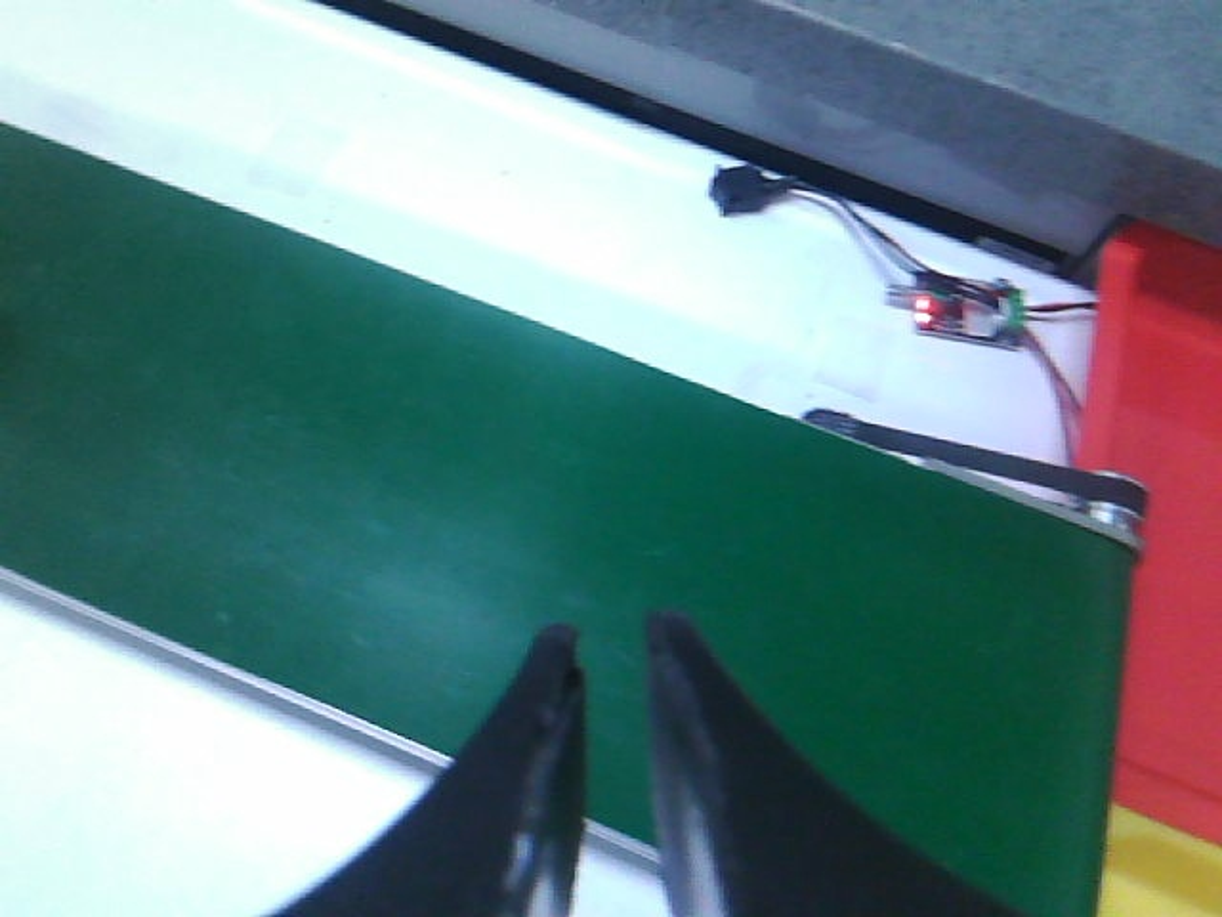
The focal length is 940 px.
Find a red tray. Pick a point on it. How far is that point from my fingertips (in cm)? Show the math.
Where the fingertips would meet: at (629, 694), depth ≈ 11.7 cm
Red tray: at (1152, 421), depth ≈ 41.7 cm
Ahead = object depth − fingertip depth = 41.7 − 11.7 = 30.0 cm
Right of the fingertips ≈ 23.8 cm
Down from the fingertips ≈ -3.9 cm
Straight-line distance = √(ahead² + right² + down²) = √(30.0² + 23.8² + (-3.9)²) = 38.5 cm
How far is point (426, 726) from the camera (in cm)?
27.3
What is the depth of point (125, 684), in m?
0.338
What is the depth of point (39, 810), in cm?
31.6
